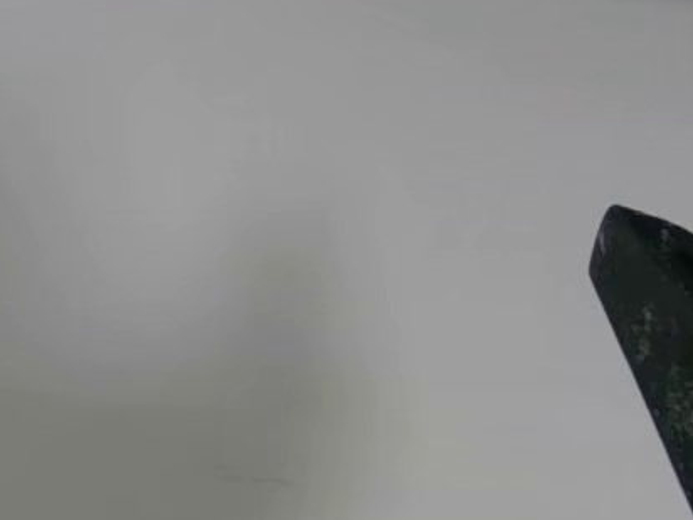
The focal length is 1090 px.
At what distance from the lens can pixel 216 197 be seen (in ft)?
0.800

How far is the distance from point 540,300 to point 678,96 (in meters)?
0.058

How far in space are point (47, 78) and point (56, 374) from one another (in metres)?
0.075

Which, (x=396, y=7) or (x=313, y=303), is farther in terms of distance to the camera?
(x=396, y=7)

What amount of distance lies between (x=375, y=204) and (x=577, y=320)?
0.048 m

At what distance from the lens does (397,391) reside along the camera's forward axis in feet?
0.751

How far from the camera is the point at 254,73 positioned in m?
0.256

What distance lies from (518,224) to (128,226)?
8.4cm

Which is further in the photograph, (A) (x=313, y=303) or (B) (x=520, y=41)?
(B) (x=520, y=41)

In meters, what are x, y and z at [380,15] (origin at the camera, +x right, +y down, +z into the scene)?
(0.007, -0.057, 0.263)

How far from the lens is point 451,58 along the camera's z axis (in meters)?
0.260

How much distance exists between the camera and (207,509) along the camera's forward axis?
0.217 m

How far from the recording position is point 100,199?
242 mm

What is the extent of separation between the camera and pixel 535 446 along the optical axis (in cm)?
22.6

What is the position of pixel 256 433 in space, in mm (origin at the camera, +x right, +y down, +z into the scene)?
(-19, 36, 224)

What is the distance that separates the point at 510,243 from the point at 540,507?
5.5 centimetres

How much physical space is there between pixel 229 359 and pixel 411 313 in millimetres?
39

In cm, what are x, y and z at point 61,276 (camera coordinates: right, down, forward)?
(-6.3, 0.4, 23.4)

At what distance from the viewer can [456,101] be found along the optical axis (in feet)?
0.837

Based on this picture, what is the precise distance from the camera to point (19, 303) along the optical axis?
23.1cm
